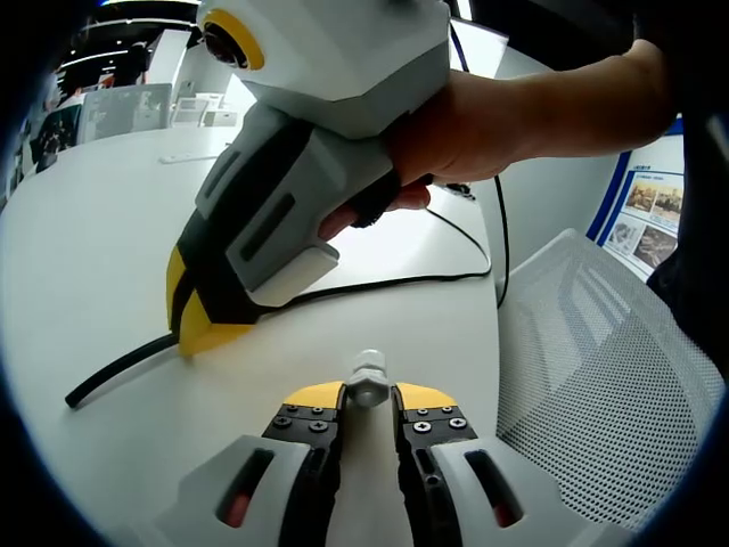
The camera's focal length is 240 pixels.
[request] I'd like the distance from the camera to the spot at (571,237). (in centimeters) Format: JSON
[reply] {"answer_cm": 27.8}
[request] I need to know: is the spot at (406,166) nearer the camera than the spot at (344,262) is? Format: JSON
[reply] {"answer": true}
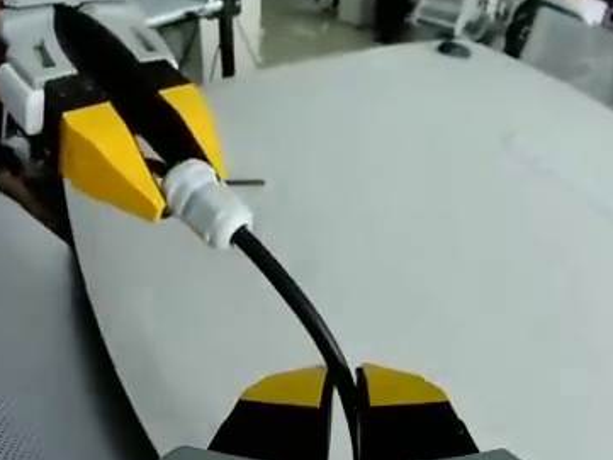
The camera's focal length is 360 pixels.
[request] I'd like the distance from the camera to the spot at (608,138). (in centimeters) Format: JSON
[reply] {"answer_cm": 56.1}
[request] I need to know: is the spot at (493,123) nearer the camera than the spot at (296,235) is? Format: JSON
[reply] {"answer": false}
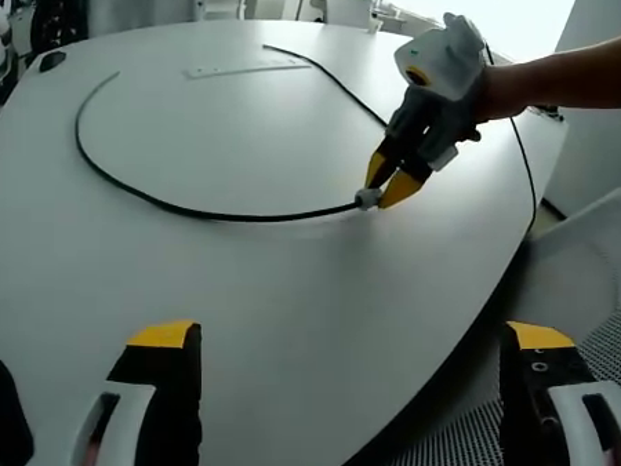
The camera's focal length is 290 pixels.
[request] I'd like the distance from the camera to the gland at (369,199). (in centimeters) Format: JSON
[reply] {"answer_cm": 28.9}
[request] I need to know: is the spot at (480,315) nearer the camera than the spot at (367,62) is? Format: JSON
[reply] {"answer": true}
